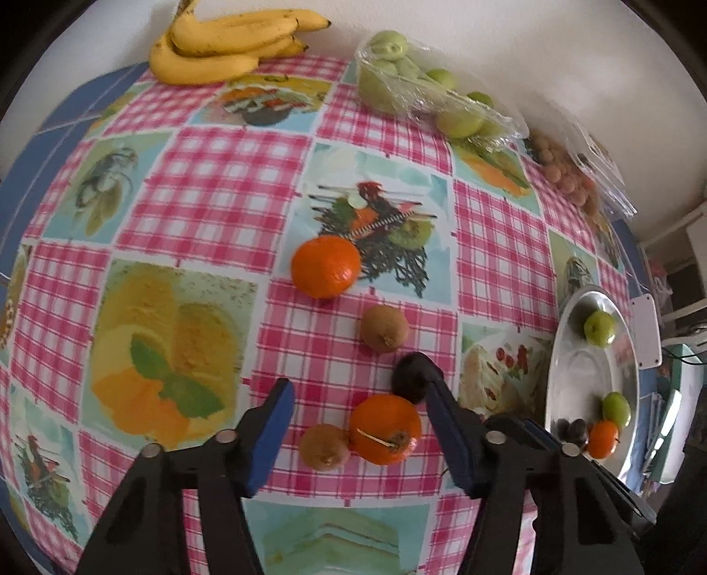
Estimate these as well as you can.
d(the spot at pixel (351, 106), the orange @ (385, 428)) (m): 0.271
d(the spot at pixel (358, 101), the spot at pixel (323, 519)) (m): 0.347
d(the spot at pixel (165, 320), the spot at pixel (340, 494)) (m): 0.143
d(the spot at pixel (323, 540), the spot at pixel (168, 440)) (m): 0.107
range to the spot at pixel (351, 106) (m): 0.210
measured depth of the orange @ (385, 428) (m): 0.116
